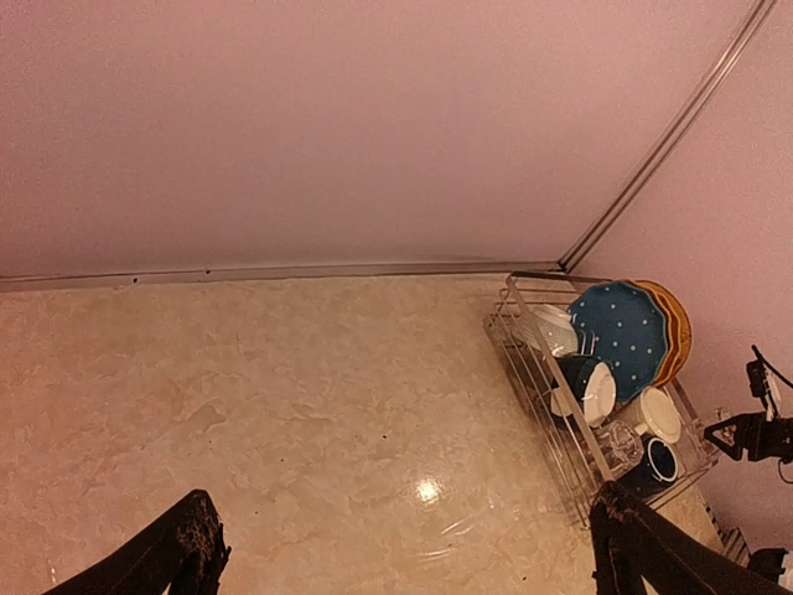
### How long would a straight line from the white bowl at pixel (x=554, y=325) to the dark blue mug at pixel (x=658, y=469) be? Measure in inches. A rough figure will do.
10in.

